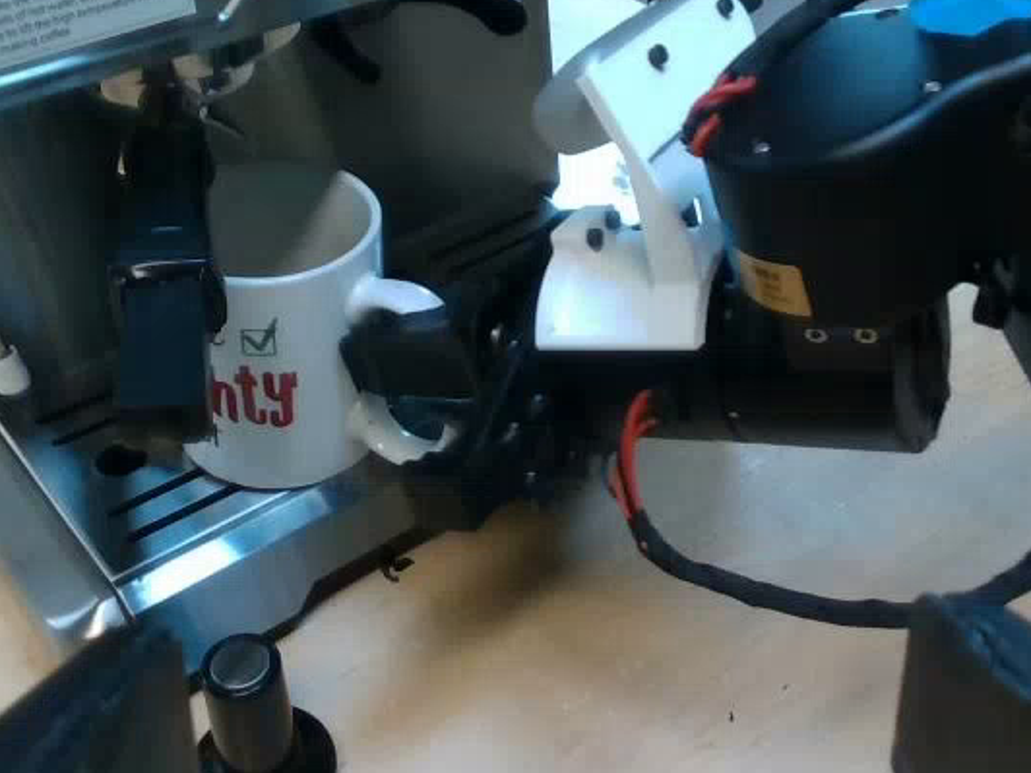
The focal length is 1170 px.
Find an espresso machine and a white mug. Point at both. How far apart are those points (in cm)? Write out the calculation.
Espresso machine: pixel (421, 45), depth ≈ 50.2 cm
White mug: pixel (295, 229), depth ≈ 43.6 cm
Offset across the image ≈ 9.9 cm
Depth offset = 50.2 − 43.6 = 6.6 cm
Total distance = √(offset across the image² + depth offset²) = √(9.9² + 6.6²) = 11.9 cm
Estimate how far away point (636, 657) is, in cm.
45.4
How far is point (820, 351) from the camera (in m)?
0.289
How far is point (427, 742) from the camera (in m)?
0.424
